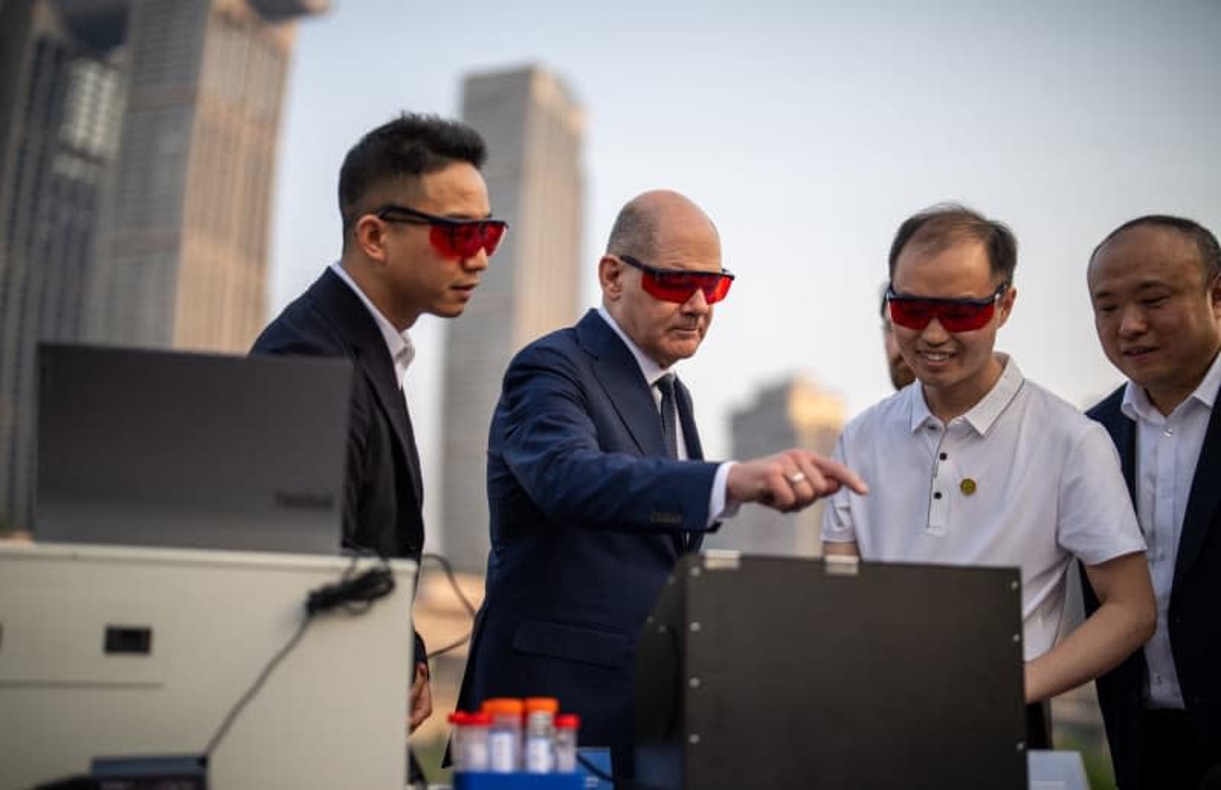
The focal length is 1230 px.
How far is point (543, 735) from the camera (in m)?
2.389
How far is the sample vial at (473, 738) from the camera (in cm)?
238.7
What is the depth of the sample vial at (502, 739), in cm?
238.5
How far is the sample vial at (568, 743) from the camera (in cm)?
242.0
